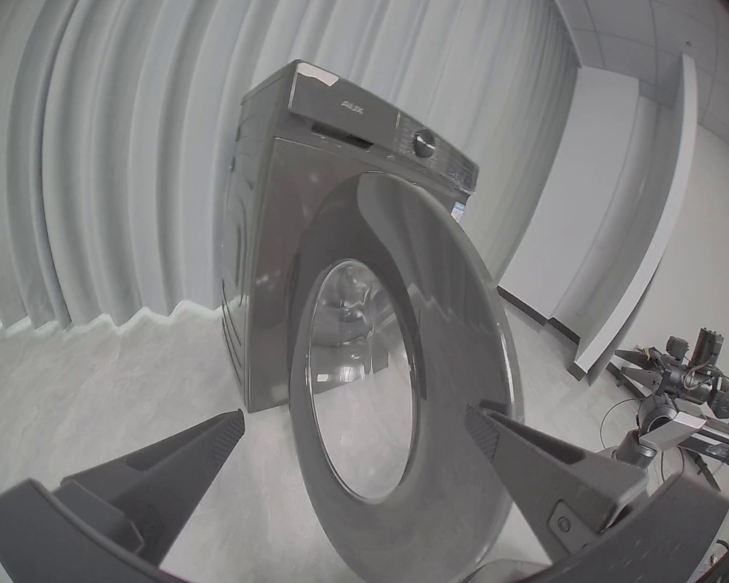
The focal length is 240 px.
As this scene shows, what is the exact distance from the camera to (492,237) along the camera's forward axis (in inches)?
75.30

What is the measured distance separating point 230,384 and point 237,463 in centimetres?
27.2

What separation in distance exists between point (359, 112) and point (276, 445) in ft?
2.653

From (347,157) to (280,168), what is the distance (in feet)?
0.388

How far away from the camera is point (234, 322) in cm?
58.1

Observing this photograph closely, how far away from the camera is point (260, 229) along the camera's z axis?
1.184ft

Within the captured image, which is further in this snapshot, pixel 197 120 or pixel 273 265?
pixel 197 120

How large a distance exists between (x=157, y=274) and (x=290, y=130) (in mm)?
782

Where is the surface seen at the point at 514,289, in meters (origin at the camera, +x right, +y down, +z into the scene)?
(1.703, -0.030, 2.431)

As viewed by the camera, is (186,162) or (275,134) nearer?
(275,134)

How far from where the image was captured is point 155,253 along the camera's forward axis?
2.119 feet

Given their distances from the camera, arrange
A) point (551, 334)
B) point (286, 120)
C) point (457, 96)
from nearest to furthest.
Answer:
point (286, 120) < point (457, 96) < point (551, 334)

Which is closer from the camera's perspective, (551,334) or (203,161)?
(203,161)

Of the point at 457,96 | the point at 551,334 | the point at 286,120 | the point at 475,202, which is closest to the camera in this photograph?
the point at 286,120

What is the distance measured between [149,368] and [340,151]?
87.3 cm

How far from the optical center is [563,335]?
2189 millimetres

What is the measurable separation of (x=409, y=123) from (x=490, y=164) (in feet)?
4.397

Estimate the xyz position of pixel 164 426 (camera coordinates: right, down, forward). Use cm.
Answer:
(-55.5, 38.0, 46.6)

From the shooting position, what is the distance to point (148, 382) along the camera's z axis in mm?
544

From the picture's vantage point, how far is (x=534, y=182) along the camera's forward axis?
5.936ft

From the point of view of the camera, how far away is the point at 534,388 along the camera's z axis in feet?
3.927

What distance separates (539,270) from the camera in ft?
7.196

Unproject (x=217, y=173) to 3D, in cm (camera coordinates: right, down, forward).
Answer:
(-47.5, -39.0, 63.7)
